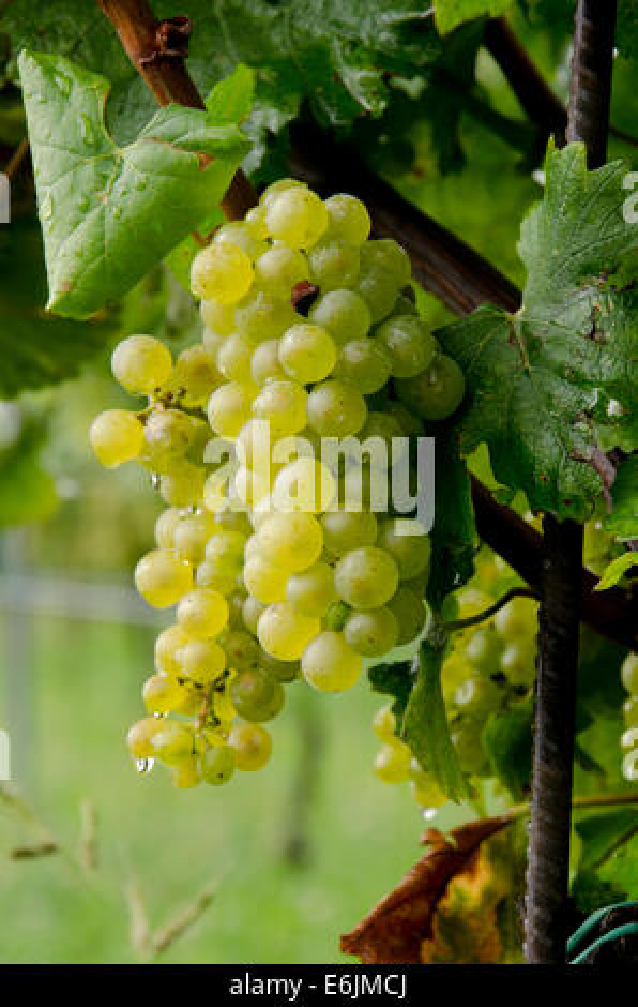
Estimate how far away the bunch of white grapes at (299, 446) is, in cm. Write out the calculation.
Opposite edges: (292, 179), (189, 789)
True span ≈ 18.3 cm
Span in the image = √((292 - 189)² + (789 - 179)²) = 619 px
Focal length ≈ 2620 px
Depth = focal length · true span / span in the image = 2620 · 18.3 / 619 = 77.5 cm
